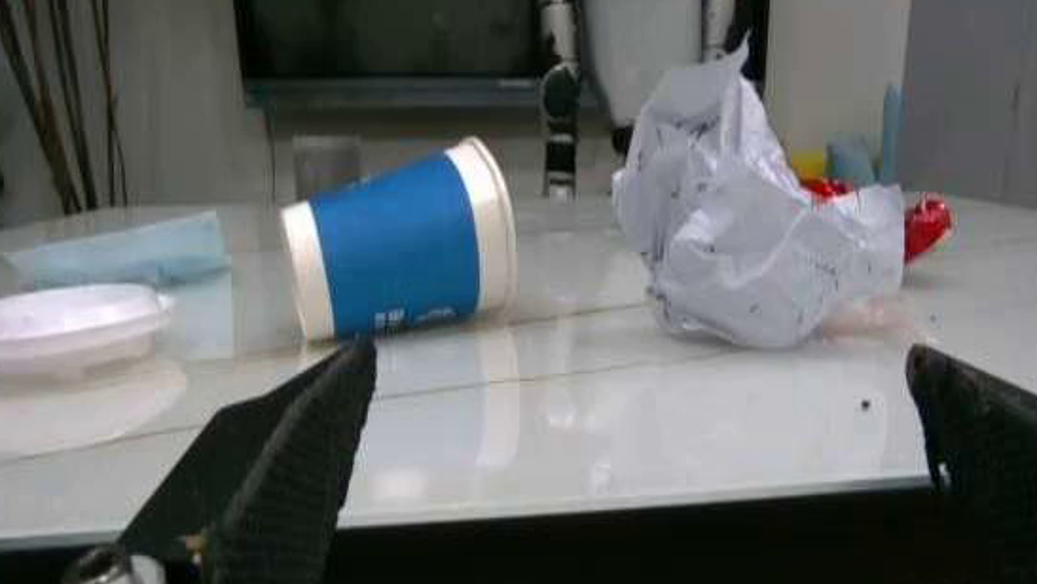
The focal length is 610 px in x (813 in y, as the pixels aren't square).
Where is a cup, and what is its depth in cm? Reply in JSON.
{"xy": [400, 239], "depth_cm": 33.6}
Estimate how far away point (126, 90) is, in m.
2.29
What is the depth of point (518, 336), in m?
0.36
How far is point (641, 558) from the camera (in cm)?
21.6
